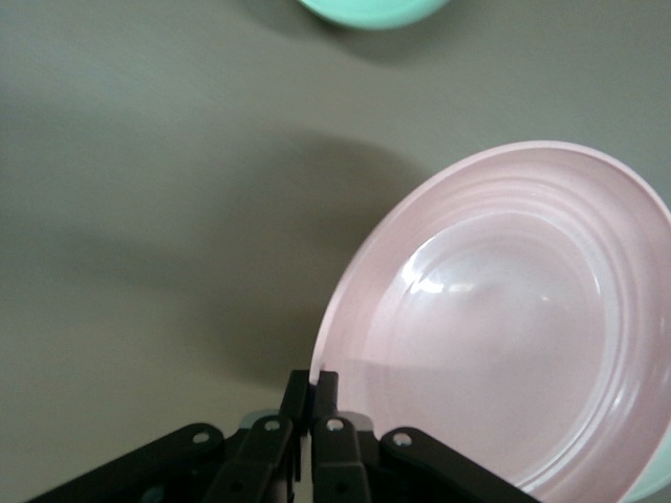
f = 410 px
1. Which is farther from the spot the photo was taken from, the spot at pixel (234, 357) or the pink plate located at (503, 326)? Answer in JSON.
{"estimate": "spot at pixel (234, 357)"}
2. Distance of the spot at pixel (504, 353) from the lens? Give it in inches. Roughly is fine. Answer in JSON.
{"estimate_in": 8}
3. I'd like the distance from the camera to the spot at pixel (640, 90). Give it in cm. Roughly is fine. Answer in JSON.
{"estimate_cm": 31}
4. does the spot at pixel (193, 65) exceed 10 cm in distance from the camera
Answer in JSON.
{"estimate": true}
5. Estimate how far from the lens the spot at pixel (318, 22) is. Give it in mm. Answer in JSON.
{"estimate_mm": 271}
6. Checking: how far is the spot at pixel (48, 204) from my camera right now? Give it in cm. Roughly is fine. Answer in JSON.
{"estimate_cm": 28}
